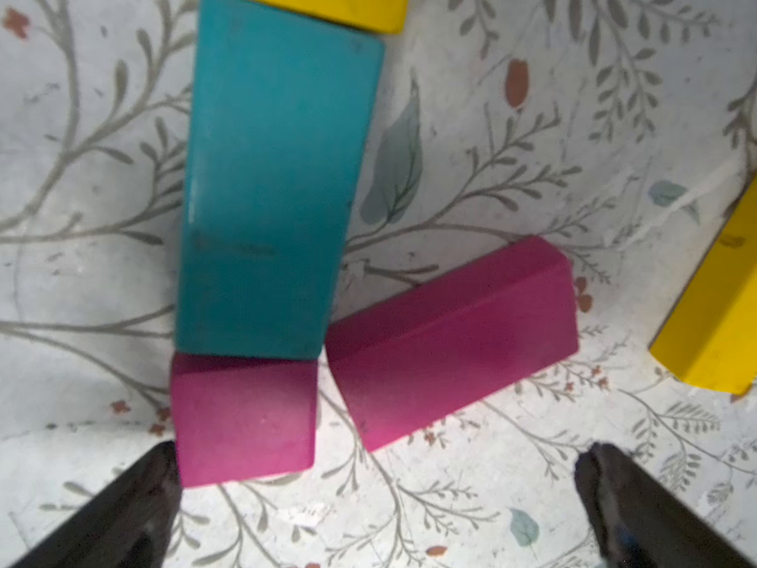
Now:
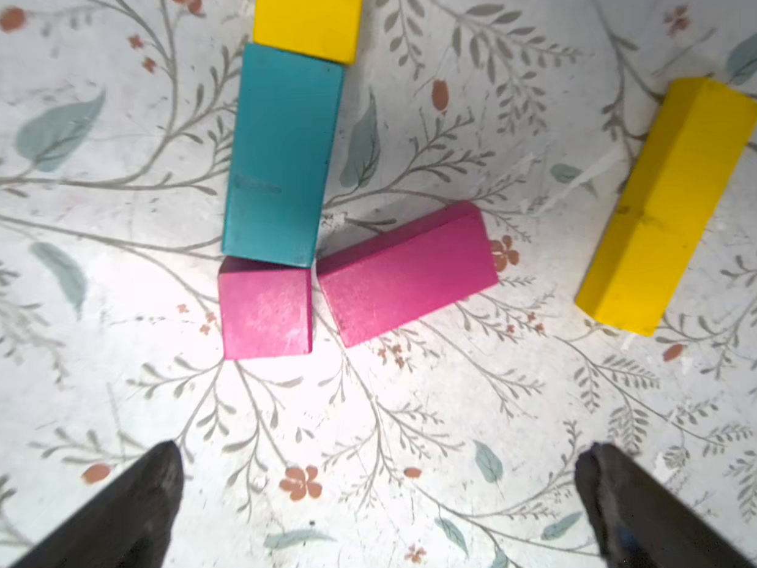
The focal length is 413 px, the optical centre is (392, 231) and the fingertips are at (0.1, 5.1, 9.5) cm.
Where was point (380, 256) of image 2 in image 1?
[421, 331]
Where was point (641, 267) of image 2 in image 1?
[750, 317]
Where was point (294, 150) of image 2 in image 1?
[296, 186]
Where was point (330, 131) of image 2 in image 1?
[357, 151]
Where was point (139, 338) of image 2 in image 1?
[55, 452]
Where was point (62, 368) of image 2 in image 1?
out of view
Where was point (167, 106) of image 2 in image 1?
[62, 100]
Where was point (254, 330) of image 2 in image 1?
[235, 446]
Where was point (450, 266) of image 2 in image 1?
[519, 337]
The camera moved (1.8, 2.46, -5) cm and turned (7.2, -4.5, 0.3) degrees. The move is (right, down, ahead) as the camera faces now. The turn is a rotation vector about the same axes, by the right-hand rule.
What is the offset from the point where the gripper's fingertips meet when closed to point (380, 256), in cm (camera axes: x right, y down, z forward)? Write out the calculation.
Same point in image 1: (421, 331)
Lens distortion: small
Corrected for the turn = (421, 331) rotated by (-7.2, 4.5, -0.3) degrees = (456, 389)
Disparity in y = 389 - 256 = 133 px
Pixels from centre = 389 - 231 = 158 px
Depth = (focal length * move down - pixels from centre * move ahead) / disparity = (413 * 2.46 - 158 * (-5)) / 133 = (1015.98 - (-790)) / 133 = 1805.98 / 133 = 13.6 cm
Right of the camera = (x - centre x) * depth / focal length = (380 - 392) * 13.6 / 413 = -0.4 cm
Down from the camera = (y - centre y) * depth / focal length = (256 - 231) * 13.6 / 413 = 0.8 cm
From the fingertips = (right, down, depth) - fingertips = (-0.4, 0.8, 13.6) - (0.1, 5.1, 9.5) = (-0.5, -4.3, 4.1) cm
Would closing now pinch that exact spot? no
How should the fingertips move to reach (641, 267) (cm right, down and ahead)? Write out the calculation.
Same point in image 1: (750, 317)
Lens distortion: small
Corrected for the turn = (750, 317) rotated by (-7.2, 4.5, -0.3) degrees = (827, 380)
Disparity in x = 827 - 641 = 186 px
Pixels from centre = 827 - 392 = 435 px
Depth = (focal length * move right - pixels from centre * move ahead) / disparity = (413 * 1.8 - 435 * (-5)) / 186 = (743.4 - (-2175)) / 186 = 2918.4 / 186 = 15.7 cm
Right of the camera = (x - centre x) * depth / focal length = (641 - 392) * 15.7 / 413 = 9.5 cm
Down from the camera = (y - centre y) * depth / focal length = (267 - 231) * 15.7 / 413 = 1.4 cm
From the fingertips = (right, down, depth) - fingertips = (9.5, 1.4, 15.7) - (0.1, 5.1, 9.5) = (9.4, -3.7, 6.2) cm
Would closing now pinch that exact spot? no
